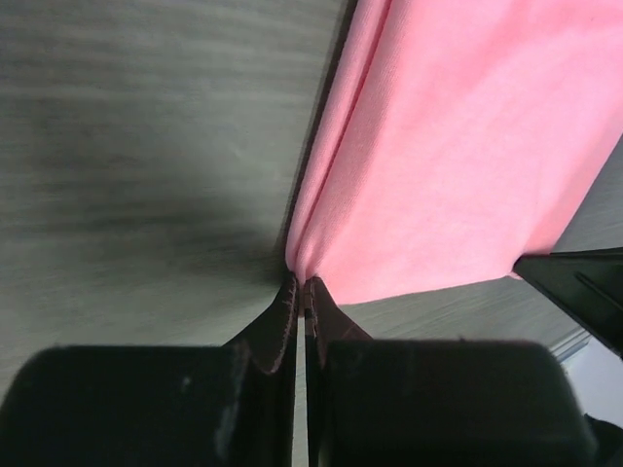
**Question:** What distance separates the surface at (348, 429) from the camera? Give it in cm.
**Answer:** 3.1 cm.

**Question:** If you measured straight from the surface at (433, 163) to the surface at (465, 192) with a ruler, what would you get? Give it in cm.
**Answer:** 3.4 cm.

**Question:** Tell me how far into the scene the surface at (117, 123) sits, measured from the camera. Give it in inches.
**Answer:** 3.5 in.

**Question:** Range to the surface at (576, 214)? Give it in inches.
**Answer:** 12.0 in.

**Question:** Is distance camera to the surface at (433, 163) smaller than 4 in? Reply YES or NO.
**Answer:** NO.

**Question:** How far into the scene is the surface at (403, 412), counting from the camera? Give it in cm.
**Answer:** 3.0 cm.

